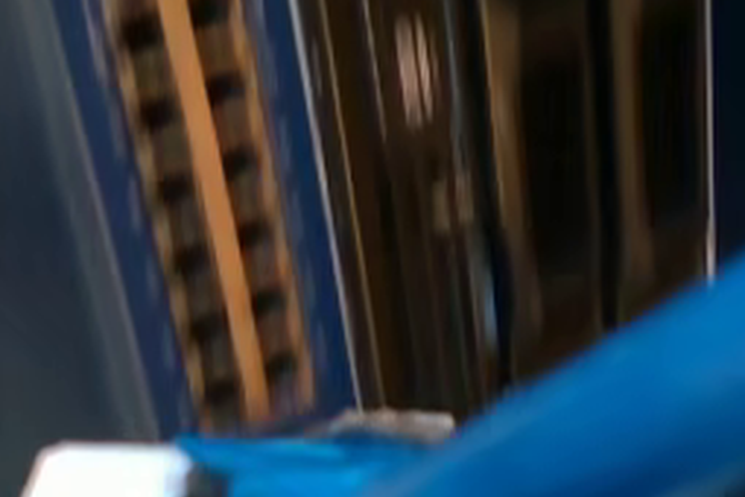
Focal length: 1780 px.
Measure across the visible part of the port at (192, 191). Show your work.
Real size: about 2.5 cm
Endpoints: (143, 201), (272, 175)
Apparent size = sqrt((272 - 143)^2 + (201 - 175)^2) = 132 px
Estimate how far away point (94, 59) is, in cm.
29.8
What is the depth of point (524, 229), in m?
0.358
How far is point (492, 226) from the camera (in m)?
0.354
